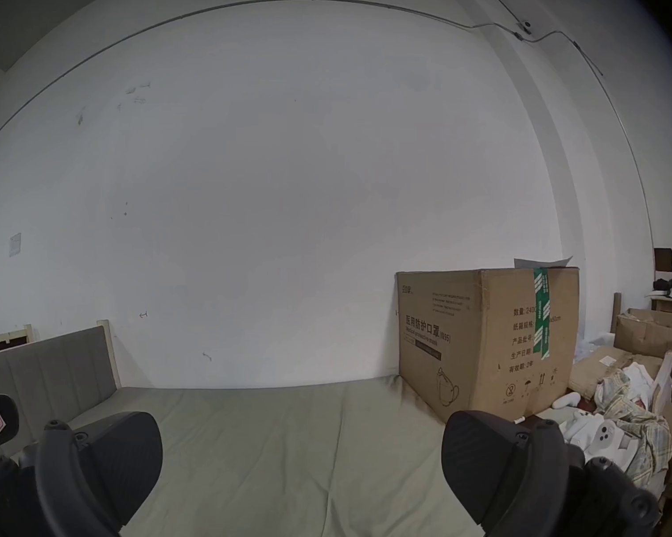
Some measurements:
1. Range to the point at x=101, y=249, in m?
Roughly 0.949 m from the viewpoint.
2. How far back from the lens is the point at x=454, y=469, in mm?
66 mm, roughly.
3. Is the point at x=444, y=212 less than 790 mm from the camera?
no
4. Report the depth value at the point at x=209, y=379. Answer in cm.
Around 102.5 cm.
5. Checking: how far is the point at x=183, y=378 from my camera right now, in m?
About 1.001 m from the camera.
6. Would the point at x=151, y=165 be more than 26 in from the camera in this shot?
yes
